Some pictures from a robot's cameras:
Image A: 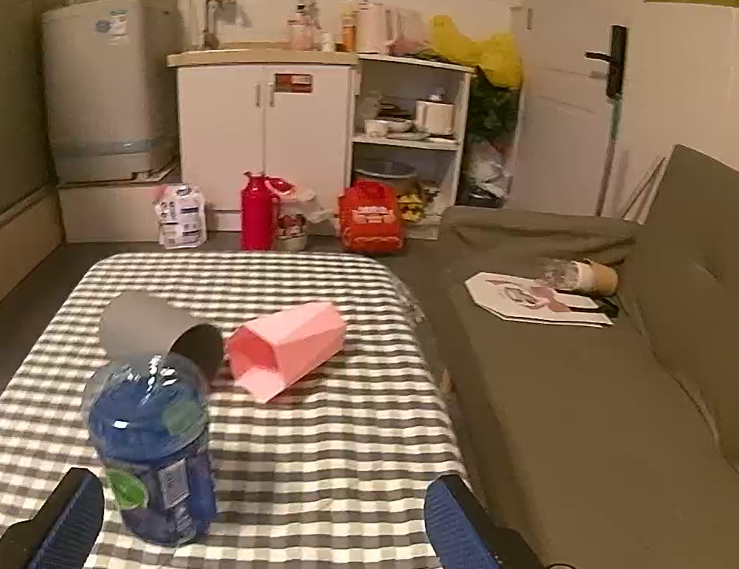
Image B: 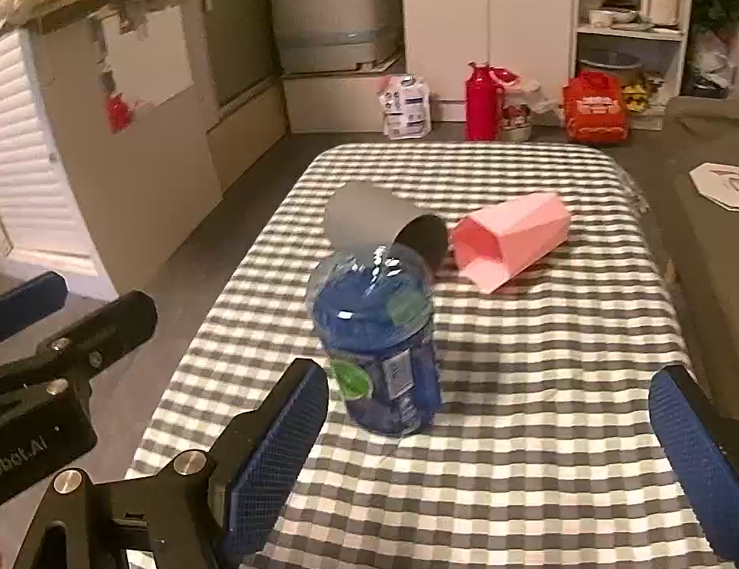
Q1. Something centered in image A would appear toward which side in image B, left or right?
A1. Right

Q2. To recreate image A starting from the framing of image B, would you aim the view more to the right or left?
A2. Right

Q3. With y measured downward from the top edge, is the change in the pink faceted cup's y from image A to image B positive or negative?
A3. Negative

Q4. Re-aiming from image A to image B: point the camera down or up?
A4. Down

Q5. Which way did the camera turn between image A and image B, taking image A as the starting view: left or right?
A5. Left

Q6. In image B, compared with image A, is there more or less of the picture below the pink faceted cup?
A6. More

